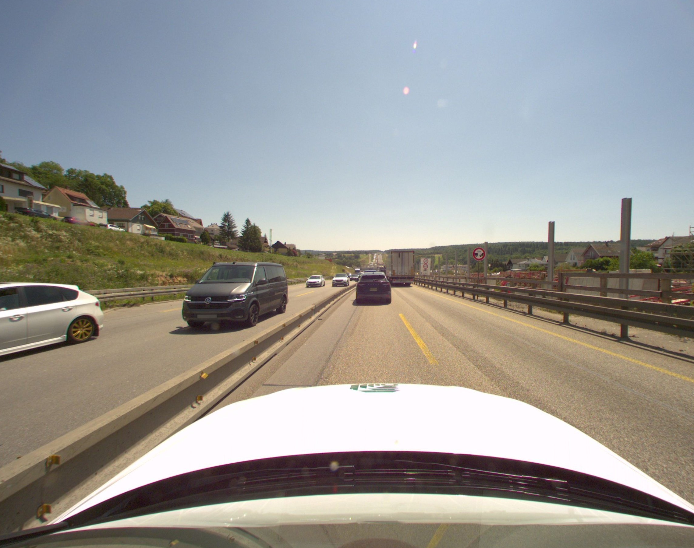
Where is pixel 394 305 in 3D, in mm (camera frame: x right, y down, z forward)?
(2322, 1458, 13664)

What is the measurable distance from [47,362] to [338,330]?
5614mm

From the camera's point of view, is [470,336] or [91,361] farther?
[470,336]

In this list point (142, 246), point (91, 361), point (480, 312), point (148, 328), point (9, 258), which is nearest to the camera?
point (91, 361)

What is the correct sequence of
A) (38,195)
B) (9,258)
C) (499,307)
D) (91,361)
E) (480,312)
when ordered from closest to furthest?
(91,361) < (480,312) < (499,307) < (9,258) < (38,195)

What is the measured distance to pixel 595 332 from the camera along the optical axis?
6804mm

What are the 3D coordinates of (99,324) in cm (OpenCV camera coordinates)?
(-608, 123, 787)

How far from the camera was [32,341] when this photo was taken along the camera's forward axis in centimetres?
637

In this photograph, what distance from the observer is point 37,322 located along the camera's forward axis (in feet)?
21.2

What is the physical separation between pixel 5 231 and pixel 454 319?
39.7m

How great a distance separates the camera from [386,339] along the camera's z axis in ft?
22.1

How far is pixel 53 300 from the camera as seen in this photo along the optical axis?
7137 millimetres

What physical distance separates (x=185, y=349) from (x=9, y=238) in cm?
3446

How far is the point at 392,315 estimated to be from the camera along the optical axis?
10435mm

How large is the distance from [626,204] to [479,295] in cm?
824

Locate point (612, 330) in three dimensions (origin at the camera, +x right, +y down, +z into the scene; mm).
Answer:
(6663, 1398, 6868)

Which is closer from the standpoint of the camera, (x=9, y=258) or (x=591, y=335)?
(x=591, y=335)

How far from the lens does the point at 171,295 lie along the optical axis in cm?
2328

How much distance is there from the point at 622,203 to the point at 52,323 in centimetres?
1823

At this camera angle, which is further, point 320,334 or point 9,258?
point 9,258

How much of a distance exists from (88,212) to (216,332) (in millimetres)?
79771

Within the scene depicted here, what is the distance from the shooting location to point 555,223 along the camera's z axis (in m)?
15.8

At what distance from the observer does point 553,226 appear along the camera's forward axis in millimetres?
15948
